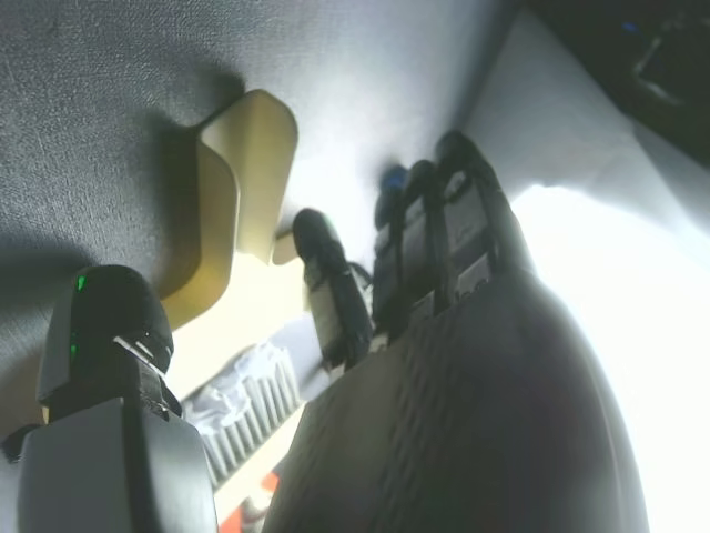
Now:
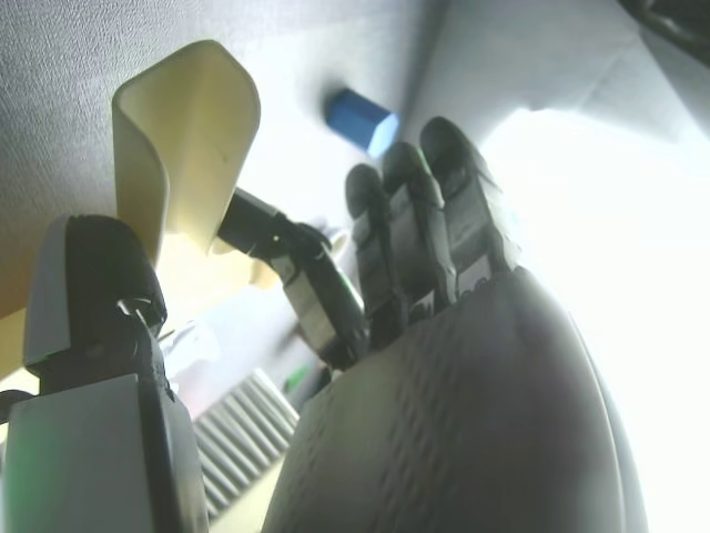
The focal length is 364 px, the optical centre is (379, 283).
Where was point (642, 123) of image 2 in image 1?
[636, 203]
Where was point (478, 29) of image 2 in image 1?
[501, 120]
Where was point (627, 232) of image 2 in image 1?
[625, 290]
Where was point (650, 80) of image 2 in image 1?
[642, 170]
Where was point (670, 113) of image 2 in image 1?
[659, 197]
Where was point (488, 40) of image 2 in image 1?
[509, 130]
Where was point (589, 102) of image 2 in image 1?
[592, 185]
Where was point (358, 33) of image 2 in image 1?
[411, 128]
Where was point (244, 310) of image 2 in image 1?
[292, 344]
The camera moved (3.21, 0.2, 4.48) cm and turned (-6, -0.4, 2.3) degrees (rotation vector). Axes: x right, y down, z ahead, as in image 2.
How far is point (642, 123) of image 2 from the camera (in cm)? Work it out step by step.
In image 1: (636, 203)
Lens distortion: small
With the camera's turn undone = (636, 203) rotated by (6, 0.4, -2.3) degrees = (644, 151)
Parallax in y = 151 - 123 = 28 px
Pixels from centre = 151 - 283 = -132 px
Depth = (focal length * move down - pixels from centre * move ahead) / parallax = (364 * 0.2 - (-132) * 4.48) / 28 = (72.8 - (-591.36)) / 28 = 664.16 / 28 = 23.7 cm
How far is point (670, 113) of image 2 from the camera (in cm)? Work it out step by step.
In image 1: (659, 197)
Lens distortion: small
With the camera's turn undone = (659, 197) rotated by (6, 0.4, -2.3) degrees = (668, 143)
Parallax in y = 143 - 113 = 30 px
Pixels from centre = 143 - 283 = -140 px
Depth = (focal length * move down - pixels from centre * move ahead) / parallax = (364 * 0.2 - (-140) * 4.48) / 30 = (72.8 - (-627.2)) / 30 = 700 / 30 = 23.3 cm
